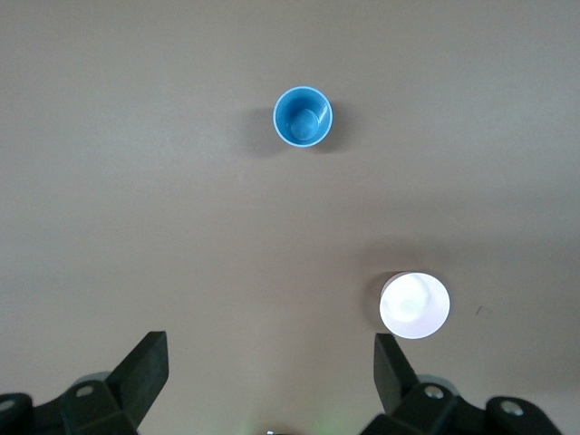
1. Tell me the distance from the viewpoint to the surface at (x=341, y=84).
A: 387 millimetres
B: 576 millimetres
B
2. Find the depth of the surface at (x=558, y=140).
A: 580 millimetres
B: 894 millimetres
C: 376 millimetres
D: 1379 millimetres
A
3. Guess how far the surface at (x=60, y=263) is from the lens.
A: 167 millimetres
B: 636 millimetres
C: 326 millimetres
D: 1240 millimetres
B
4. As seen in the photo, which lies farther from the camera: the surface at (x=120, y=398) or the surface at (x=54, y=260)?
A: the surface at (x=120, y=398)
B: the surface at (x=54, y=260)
B
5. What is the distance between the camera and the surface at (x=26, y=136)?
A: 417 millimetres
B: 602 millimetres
B
